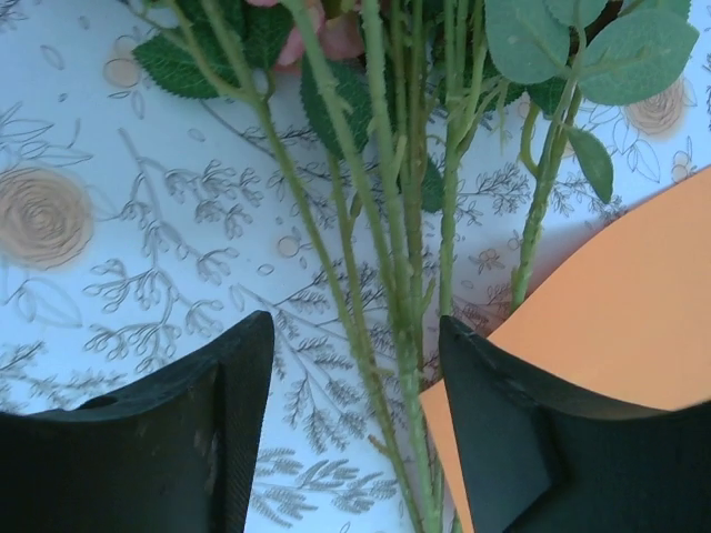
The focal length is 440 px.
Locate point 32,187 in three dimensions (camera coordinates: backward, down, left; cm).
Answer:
(-16.6, -3.1, 12.3)

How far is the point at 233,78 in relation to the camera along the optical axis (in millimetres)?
168

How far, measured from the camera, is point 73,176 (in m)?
0.17

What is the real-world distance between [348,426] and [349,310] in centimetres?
5.5

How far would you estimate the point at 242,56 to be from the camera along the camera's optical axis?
0.531 feet

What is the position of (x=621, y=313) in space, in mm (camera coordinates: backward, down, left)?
(-228, 25, -143)

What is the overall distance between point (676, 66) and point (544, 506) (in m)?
0.17

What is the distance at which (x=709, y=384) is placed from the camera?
0.803 ft

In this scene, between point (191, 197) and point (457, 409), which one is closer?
point (457, 409)

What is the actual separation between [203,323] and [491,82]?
0.499 ft

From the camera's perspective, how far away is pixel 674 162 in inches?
9.00

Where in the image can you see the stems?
(391, 222)

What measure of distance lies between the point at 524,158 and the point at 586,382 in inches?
4.82

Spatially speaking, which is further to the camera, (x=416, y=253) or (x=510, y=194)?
(x=510, y=194)

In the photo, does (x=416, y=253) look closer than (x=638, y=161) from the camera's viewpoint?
Yes

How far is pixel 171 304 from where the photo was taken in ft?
0.59

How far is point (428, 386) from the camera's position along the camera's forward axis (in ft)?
0.69

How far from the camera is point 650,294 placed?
0.23 metres
